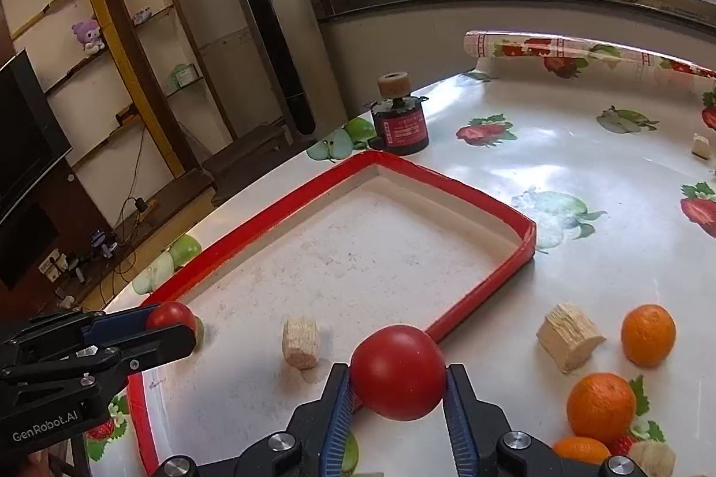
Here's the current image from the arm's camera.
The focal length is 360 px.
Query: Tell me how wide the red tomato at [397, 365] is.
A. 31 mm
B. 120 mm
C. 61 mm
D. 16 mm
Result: A. 31 mm
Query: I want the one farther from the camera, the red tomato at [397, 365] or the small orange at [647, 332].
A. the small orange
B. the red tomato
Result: A. the small orange
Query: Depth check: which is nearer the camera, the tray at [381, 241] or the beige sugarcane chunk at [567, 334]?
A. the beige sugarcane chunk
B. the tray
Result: A. the beige sugarcane chunk
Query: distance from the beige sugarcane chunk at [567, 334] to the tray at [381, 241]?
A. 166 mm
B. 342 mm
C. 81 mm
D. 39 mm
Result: A. 166 mm
